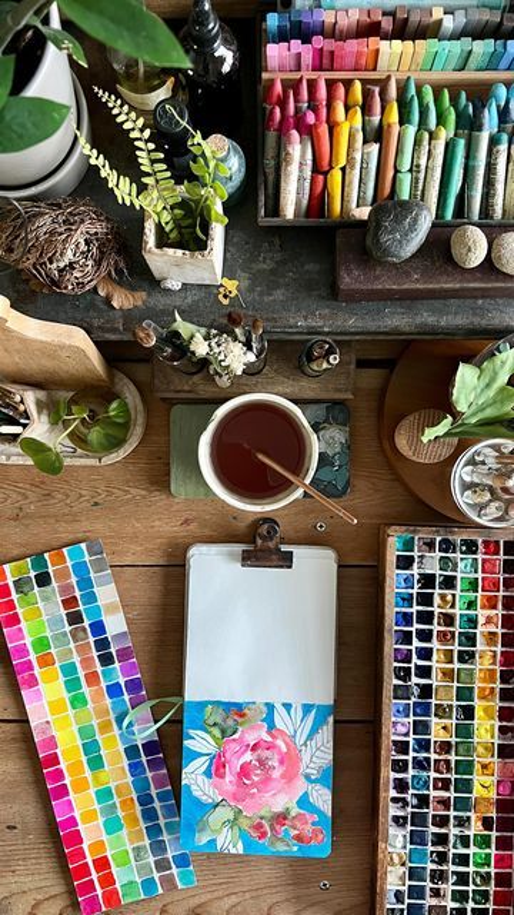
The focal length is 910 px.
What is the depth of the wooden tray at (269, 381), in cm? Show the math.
Edges: (152, 371), (355, 371)
Actual size ≈ 23.4 cm
Apparent size = 355 − 152 = 203 px
Distance from the camera = focal length × actual size / apparent size = 910 × 23.4 / 203 = 104.9 cm
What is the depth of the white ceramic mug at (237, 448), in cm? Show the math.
Edges: (197, 453), (318, 453)
Actual size ≈ 13.3 cm
Apparent size = 318 − 197 = 121 px
Distance from the camera = focal length × actual size / apparent size = 910 × 13.3 / 121 = 100.0 cm
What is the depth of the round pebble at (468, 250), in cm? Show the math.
Edges: (468, 225), (468, 270)
Actual size ≈ 4.4 cm
Apparent size = 270 − 225 = 45 px
Distance from the camera = focal length × actual size / apparent size = 910 × 4.4 / 45 = 89.0 cm
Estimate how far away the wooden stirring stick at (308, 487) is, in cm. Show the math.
Edges: (251, 451), (357, 523)
Actual size ≈ 13.8 cm
Apparent size = √((357 − 251)² + (523 − 451)²) = 128 px
Distance from the camera = focal length × actual size / apparent size = 910 × 13.8 / 128 = 98.1 cm
